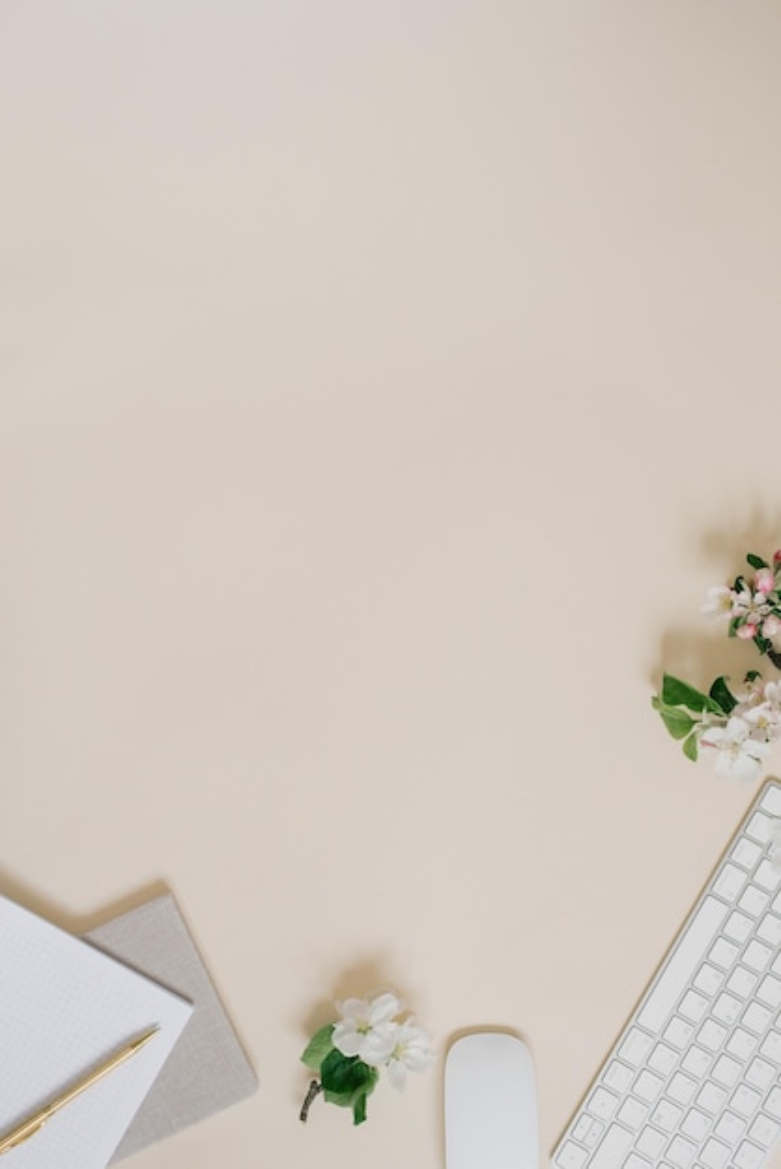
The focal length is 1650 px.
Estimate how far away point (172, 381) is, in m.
1.070
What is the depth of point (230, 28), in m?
1.098
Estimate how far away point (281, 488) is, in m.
1.067
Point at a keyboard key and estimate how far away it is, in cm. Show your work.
Location: (682, 964)
Endpoints: (645, 1026), (716, 901)
Span in pixels = √((716 - 645)² + (1026 - 901)²) = 144 px
True span ≈ 9.0 cm
Depth = focal length · true span / span in pixels = 1650 · 9.0 / 144 = 103.1 cm
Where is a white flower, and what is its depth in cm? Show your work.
Location: (367, 1028)
Endpoints: (354, 1054), (387, 992)
Span in pixels = √((387 - 354)² + (1054 - 992)²) = 70 px
True span ≈ 4.2 cm
Depth = focal length · true span / span in pixels = 1650 · 4.2 / 70 = 99.0 cm
